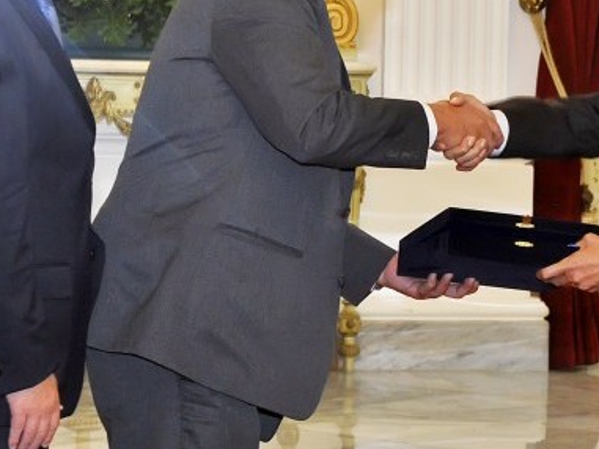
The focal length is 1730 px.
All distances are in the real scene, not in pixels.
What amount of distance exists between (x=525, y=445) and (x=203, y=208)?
11.9ft

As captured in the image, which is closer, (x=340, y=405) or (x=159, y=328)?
(x=159, y=328)

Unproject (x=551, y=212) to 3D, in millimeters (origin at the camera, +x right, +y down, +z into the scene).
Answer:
(1196, -57, 8262)

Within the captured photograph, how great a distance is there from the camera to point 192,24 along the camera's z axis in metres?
2.97

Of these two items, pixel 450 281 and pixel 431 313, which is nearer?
pixel 450 281

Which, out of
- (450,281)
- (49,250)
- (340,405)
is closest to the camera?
(49,250)

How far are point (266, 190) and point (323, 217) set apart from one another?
0.13 m

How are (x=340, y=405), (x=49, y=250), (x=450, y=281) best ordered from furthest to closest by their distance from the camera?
1. (x=340, y=405)
2. (x=450, y=281)
3. (x=49, y=250)

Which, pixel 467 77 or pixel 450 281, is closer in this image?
pixel 450 281

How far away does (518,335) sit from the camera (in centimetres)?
784

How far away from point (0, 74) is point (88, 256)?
361 millimetres

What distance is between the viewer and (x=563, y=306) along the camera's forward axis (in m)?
8.06

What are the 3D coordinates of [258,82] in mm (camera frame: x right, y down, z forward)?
(-68, -237, 2879)

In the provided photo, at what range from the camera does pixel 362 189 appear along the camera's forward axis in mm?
7637

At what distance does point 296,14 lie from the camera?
292 centimetres

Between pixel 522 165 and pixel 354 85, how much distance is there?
0.94m

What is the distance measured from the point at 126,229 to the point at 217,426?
373 mm

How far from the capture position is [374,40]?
7980 mm

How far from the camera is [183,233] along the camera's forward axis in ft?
9.60

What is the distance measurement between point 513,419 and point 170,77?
4.05 metres

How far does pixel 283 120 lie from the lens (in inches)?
113

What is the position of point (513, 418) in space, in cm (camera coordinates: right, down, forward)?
(83, 76, 679)

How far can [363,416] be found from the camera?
6.74 metres
